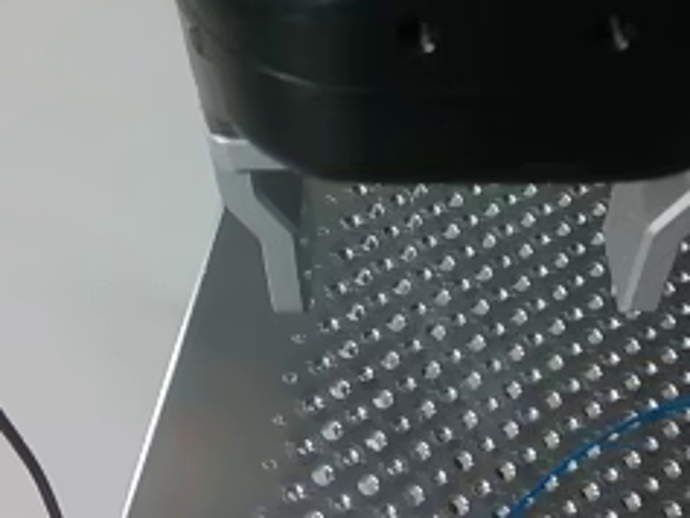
(1) Can you tell me whether point x=179, y=48 or point x=106, y=394 is closer to the camera?
Solution: point x=106, y=394
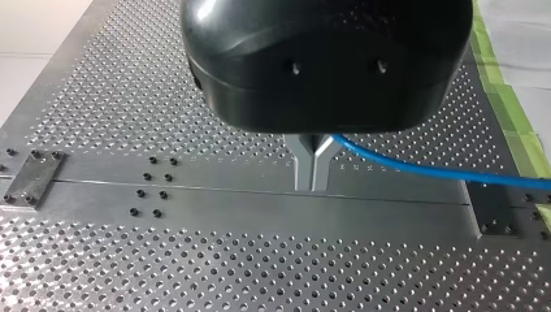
(2) Can you tell me whether point x=533, y=25 or point x=140, y=74 is closer to the camera?
Solution: point x=140, y=74
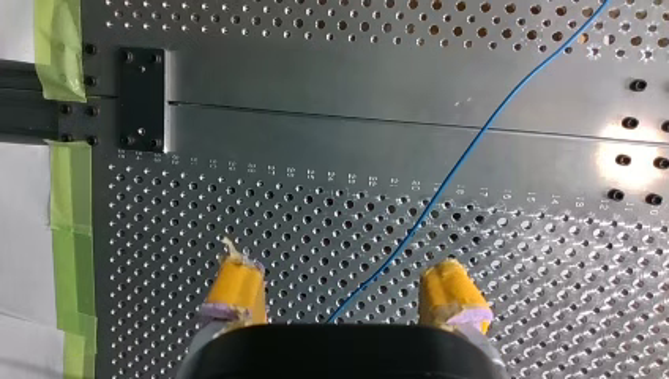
(3) Can you tell me whether point x=431, y=196 or point x=82, y=332 is closer to the camera?
Solution: point x=431, y=196
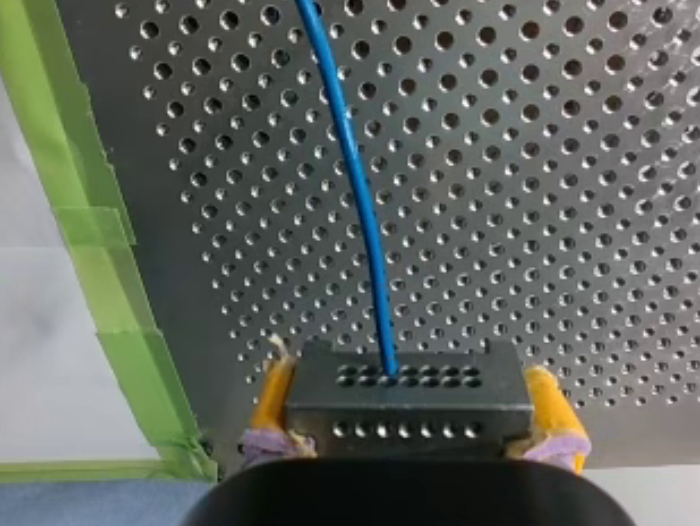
(4) Can you tell me whether point x=5, y=177 or point x=50, y=357 is closer to the camera?
Solution: point x=5, y=177
